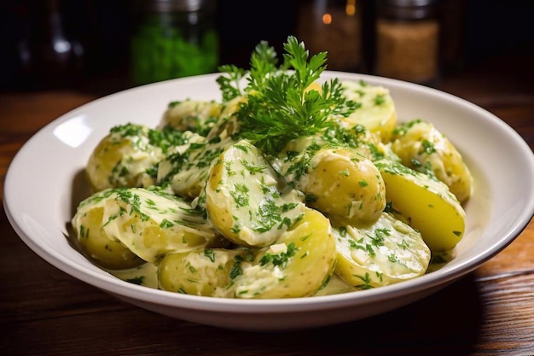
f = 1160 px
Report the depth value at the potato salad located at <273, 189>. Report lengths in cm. 49.2 cm
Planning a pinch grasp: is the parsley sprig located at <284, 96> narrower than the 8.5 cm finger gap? yes
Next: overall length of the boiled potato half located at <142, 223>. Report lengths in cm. 6.0 cm
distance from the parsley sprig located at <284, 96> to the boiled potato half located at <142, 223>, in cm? 9.2 cm
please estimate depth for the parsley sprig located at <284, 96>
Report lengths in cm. 52.4 cm
